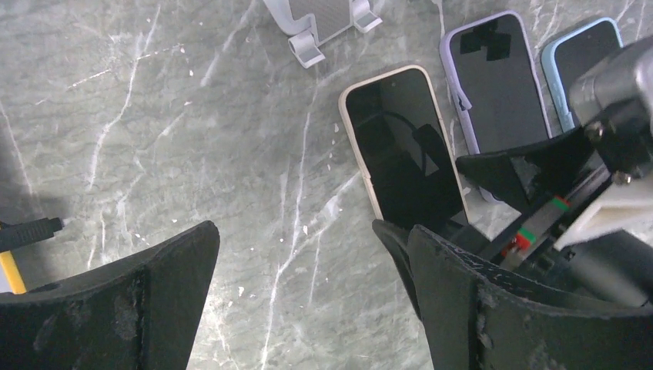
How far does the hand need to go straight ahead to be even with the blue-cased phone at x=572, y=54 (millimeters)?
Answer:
191
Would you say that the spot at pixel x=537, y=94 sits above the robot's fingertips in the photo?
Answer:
yes
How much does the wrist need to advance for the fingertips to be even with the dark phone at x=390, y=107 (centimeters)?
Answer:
12.8
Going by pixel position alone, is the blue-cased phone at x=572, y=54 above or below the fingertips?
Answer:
above
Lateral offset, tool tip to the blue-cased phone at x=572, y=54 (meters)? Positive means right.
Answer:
0.219
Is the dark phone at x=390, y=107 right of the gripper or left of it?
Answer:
right
